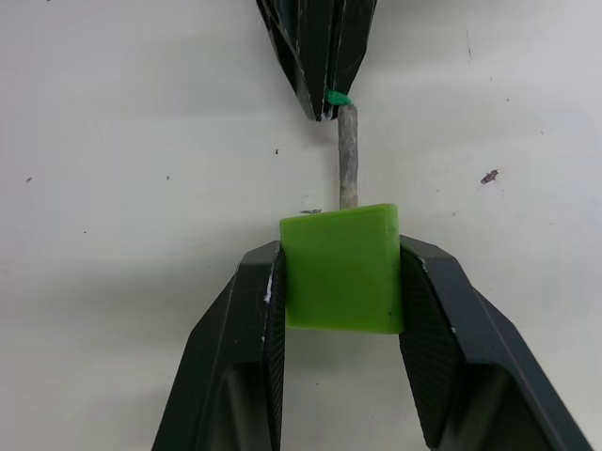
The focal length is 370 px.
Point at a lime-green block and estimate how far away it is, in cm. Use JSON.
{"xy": [341, 254], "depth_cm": 8.6}
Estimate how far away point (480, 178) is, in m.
0.115
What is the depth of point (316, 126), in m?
0.113
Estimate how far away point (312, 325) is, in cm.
8.8
